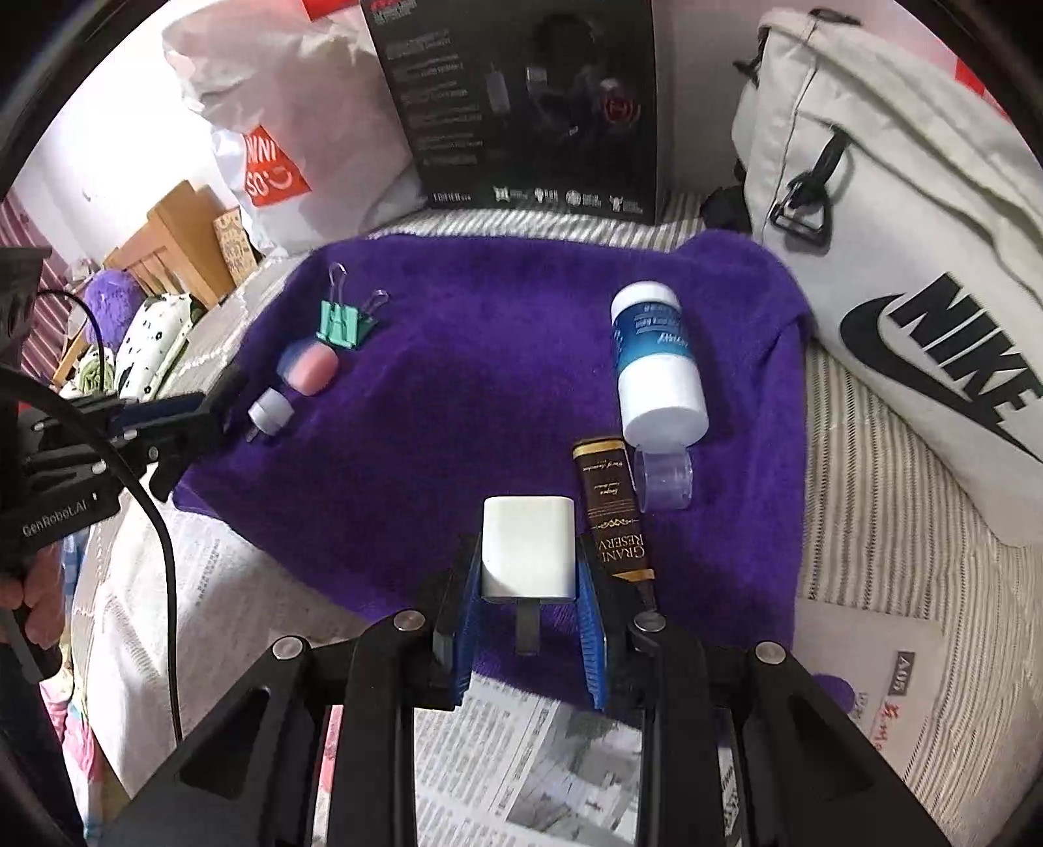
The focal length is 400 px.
The white charger block at column 530, row 546 measures 0.025 metres across.
Ranking the blue-and-white bottle at column 656, row 361 and the white charger block at column 530, row 546 by depth, the farther comes out as the blue-and-white bottle.
The black-and-gold tube at column 613, row 508 appears at a camera distance of 0.153 metres.
The distance of the black-and-gold tube at column 613, row 508 from the white charger block at column 530, row 546 is about 0.057 metres.
